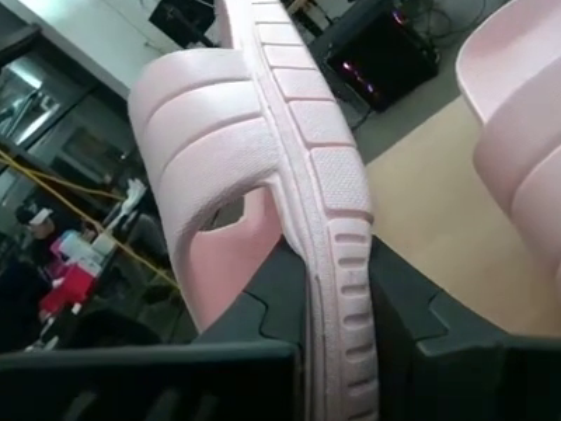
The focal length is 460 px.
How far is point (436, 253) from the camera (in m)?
0.219
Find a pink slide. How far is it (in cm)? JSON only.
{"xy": [241, 129], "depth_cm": 10.4}
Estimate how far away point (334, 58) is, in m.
2.914
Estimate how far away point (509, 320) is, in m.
0.167
